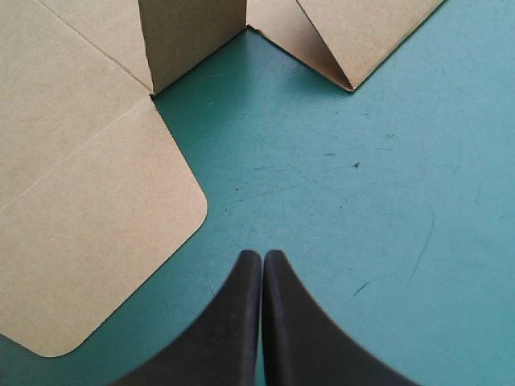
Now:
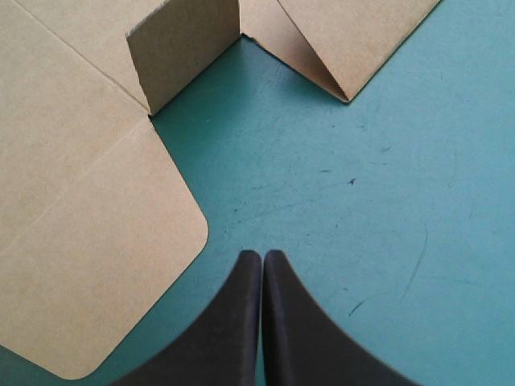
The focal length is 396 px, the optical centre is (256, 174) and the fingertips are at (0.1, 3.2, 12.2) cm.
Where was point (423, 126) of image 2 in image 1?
[427, 116]
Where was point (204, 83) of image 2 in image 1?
[208, 68]
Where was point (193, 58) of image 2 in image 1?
[200, 39]
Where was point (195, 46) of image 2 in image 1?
[202, 26]
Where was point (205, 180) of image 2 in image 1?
[206, 159]
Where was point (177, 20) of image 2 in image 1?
out of view
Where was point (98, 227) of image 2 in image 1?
[91, 201]
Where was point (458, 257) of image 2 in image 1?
[465, 240]
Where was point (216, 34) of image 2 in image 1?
[224, 18]
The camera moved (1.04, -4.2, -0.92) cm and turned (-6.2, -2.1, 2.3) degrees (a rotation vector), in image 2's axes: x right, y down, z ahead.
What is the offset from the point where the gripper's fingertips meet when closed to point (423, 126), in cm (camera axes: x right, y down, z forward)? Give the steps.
Match in image 1: (427, 116)
Lens distortion: small
Without the rotation = (427, 116) rotated by (6.2, 2.1, -2.3) degrees = (445, 62)
Disparity in y = 62 - 126 = -64 px
Pixels from centre = 62 - 174 = -112 px
Depth = (focal length × move down - pixels from centre × move ahead) / disparity = (396 × (-4.2) - (-112) × (-0.92)) / (-64) = (-1663.2 - 103.04) / (-64) = -1766.24 / (-64) = 27.6 cm
Right of the camera = (x - centre x) × depth / focal length = (423 - 256) × 27.6 / 396 = 11.6 cm
Down from the camera = (y - centre y) × depth / focal length = (126 - 174) × 27.6 / 396 = -3.3 cm
Offset = (right, down, depth) - fingertips = (11.6, -3.3, 27.6) - (0.1, 3.2, 12.2) = (11.5, -6.5, 15.4) cm
Would closing now pinch that exact spot? no
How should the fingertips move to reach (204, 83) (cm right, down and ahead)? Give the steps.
Match in image 1: (208, 68)
Lens distortion: small
Without the rotation = (208, 68) rotated by (6.2, 2.1, -2.3) degrees = (216, 23)
Disparity in y = 23 - 83 = -60 px
Pixels from centre = 23 - 174 = -151 px
Depth = (focal length × move down - pixels from centre × move ahead) / disparity = (396 × (-4.2) - (-151) × (-0.92)) / (-60) = (-1663.2 - 138.92) / (-60) = -1802.12 / (-60) = 30.0 cm
Right of the camera = (x - centre x) × depth / focal length = (204 - 256) × 30.0 / 396 = -3.9 cm
Down from the camera = (y - centre y) × depth / focal length = (83 - 174) × 30.0 / 396 = -6.9 cm
Offset = (right, down, depth) - fingertips = (-3.9, -6.9, 30.0) - (0.1, 3.2, 12.2) = (-4.0, -10.1, 17.8) cm
Would closing now pinch that exact spot? no
